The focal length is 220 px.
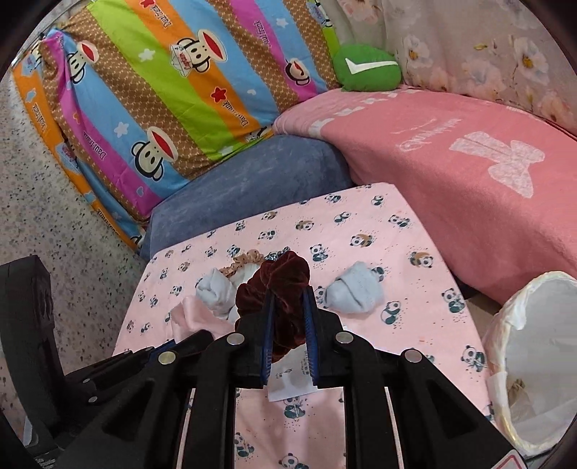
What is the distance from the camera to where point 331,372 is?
6.5 centimetres

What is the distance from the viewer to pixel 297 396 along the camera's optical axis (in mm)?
210

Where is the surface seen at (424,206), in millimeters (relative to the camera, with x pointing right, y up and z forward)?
(299, 81, 428)

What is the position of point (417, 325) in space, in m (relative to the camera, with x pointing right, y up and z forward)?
(0.148, -0.097, 0.217)

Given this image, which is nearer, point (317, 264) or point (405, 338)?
point (405, 338)

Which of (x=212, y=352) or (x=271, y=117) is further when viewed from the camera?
(x=271, y=117)

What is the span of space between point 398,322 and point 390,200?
239 millimetres

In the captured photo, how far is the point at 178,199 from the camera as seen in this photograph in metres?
0.795

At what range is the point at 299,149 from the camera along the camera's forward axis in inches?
28.22

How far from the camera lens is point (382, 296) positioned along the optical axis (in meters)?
0.245

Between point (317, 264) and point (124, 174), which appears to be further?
point (124, 174)

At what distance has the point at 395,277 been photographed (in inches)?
10.72

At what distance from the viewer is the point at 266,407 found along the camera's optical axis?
210 mm

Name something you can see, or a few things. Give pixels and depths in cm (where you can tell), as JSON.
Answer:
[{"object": "liner", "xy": [534, 361]}, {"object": "white paper slip", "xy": [292, 382], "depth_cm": 22.4}, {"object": "dark red velvet scrunchie", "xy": [278, 285]}, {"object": "green plush", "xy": [366, 67], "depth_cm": 80.1}, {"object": "striped monkey-print pillow", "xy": [162, 90], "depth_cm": 59.3}, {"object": "rolled white sock", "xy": [357, 289], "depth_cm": 24.2}]

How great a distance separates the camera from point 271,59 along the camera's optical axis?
724 millimetres

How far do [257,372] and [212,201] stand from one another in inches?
25.76

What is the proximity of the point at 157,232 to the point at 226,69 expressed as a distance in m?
0.687

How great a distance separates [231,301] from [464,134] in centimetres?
62.6
